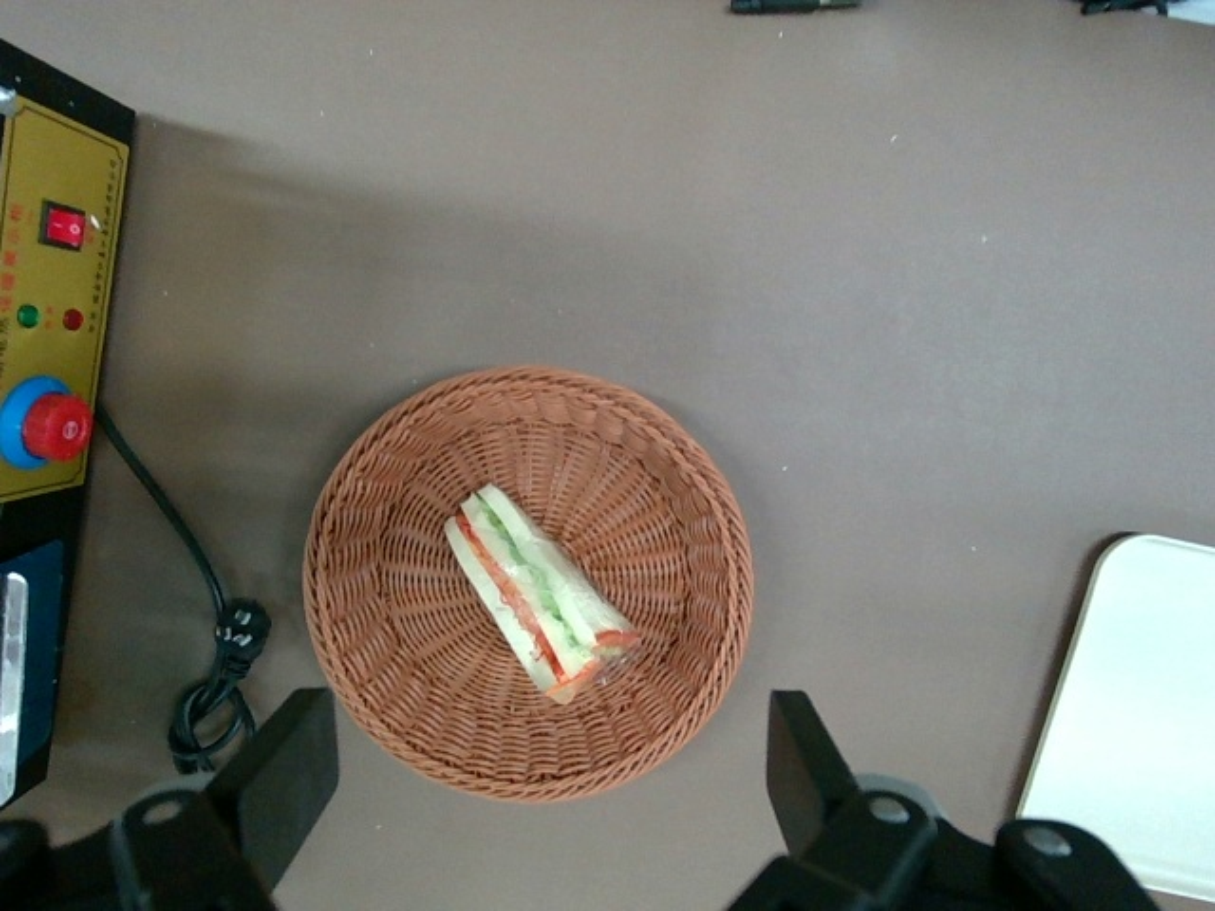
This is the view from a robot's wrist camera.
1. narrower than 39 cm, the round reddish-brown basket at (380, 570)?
yes
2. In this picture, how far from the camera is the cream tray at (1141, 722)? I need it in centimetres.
54.8 cm
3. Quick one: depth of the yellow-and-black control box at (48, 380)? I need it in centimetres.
44.8 cm
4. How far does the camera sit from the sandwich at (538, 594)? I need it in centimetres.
43.3 cm
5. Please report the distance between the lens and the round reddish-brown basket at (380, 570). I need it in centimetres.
52.0 cm
